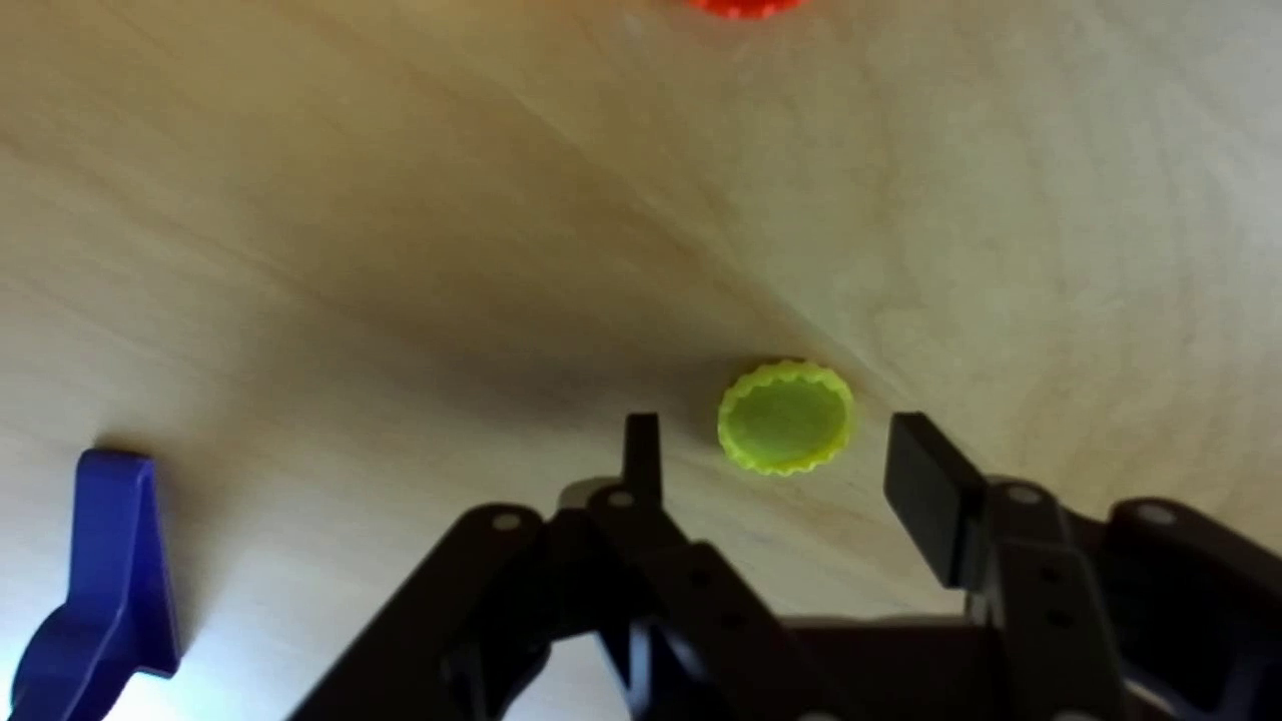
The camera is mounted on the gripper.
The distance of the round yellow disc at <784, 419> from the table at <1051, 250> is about 65 mm.
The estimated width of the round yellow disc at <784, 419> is 32 mm.
